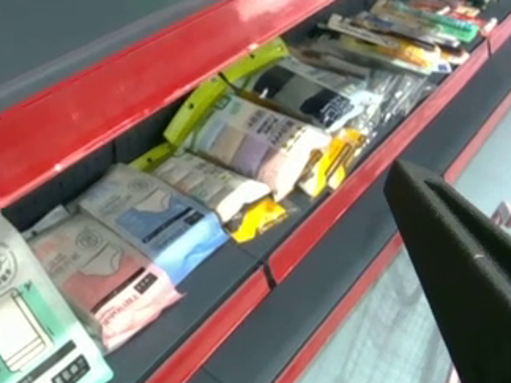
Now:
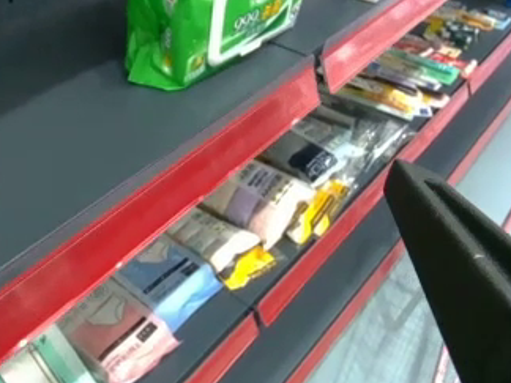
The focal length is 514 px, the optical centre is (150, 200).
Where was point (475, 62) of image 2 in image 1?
[495, 20]
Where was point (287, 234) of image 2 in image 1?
[300, 185]
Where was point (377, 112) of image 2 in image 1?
[393, 66]
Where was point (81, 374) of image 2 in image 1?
[71, 325]
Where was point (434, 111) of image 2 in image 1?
[453, 67]
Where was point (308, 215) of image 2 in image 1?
[322, 164]
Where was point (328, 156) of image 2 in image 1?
[344, 101]
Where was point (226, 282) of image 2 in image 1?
[233, 235]
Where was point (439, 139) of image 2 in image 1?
[452, 111]
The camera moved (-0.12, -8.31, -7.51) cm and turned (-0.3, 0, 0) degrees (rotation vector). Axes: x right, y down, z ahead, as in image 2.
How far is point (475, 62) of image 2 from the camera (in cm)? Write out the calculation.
Match in image 1: (495, 20)
Lens distortion: small
With the camera's turn undone = (495, 20) rotated by (0.3, 0, 0) degrees = (496, 17)
Disparity in y = 17 − 62 = -45 px
Pixels from centre = 17 − 200 = -183 px
Depth = (focal length × move down − pixels from centre × move ahead) ÷ disparity = (514 × (-8.31) − (-183) × (-7.51)) ÷ (-45) = (-4271.34 − 1374.33) ÷ (-45) = -5645.67 ÷ (-45) = 125.5 cm
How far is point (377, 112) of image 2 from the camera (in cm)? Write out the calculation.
Match in image 1: (393, 66)
Lens distortion: small
With the camera's turn undone = (393, 66) rotated by (0.3, 0, 0) degrees = (393, 63)
Disparity in y = 63 − 112 = -49 px
Pixels from centre = 63 − 200 = -137 px
Depth = (focal length × move down − pixels from centre × move ahead) ÷ disparity = (514 × (-8.31) − (-137) × (-7.51)) ÷ (-49) = (-4271.34 − 1028.87) ÷ (-49) = -5300.21 ÷ (-49) = 108.2 cm
